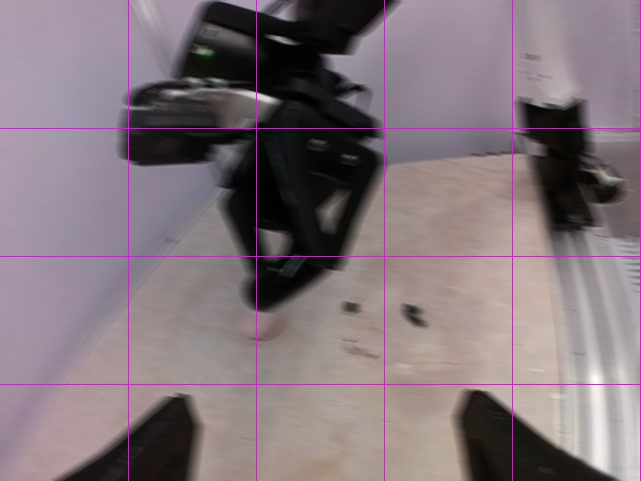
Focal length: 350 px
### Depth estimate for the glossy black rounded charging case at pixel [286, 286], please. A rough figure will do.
168 millimeters.

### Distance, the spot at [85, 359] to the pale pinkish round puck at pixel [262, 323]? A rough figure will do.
365 millimeters.

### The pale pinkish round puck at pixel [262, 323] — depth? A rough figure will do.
427 millimeters.

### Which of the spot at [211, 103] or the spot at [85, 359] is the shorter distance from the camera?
The spot at [211, 103].

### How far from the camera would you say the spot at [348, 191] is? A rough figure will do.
192 millimeters.

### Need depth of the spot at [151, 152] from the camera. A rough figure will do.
173 millimeters.

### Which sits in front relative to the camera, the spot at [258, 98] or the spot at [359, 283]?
The spot at [258, 98].

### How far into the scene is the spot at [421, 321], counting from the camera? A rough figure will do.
365 millimeters.

